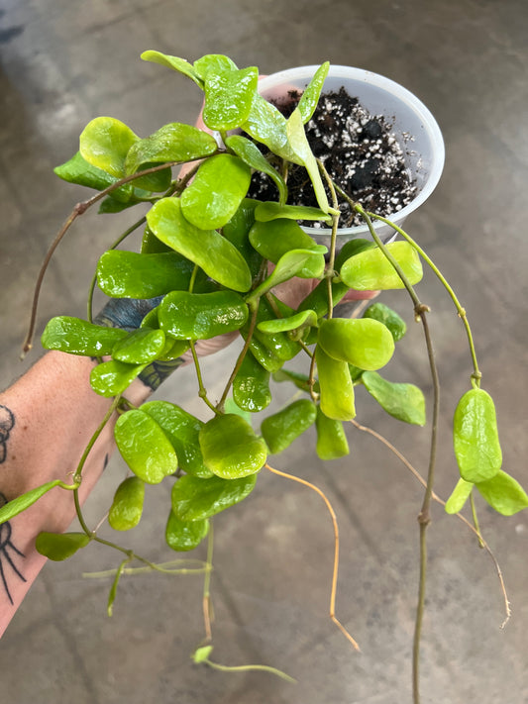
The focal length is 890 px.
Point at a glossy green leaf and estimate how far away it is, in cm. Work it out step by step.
Position in the image: (306, 157)
Endpoints: (290, 115), (328, 212)
Apparent size = sqrt((328 - 290)^2 + (212 - 115)^2) = 104 px
Actual size: about 4.9 cm
Distance from the camera = focal length * actual size / apparent size = 890 * 4.9 / 104 = 41.9 cm
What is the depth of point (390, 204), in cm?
58.6
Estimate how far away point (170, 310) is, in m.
0.434
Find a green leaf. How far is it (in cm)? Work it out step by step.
Position in the image: (199, 245)
Endpoints: (151, 208), (250, 285)
Apparent size = sqrt((250 - 151)^2 + (285 - 208)^2) = 125 px
Actual size: about 6.0 cm
Distance from the camera = focal length * actual size / apparent size = 890 * 6.0 / 125 = 42.7 cm
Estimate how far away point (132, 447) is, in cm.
45.1
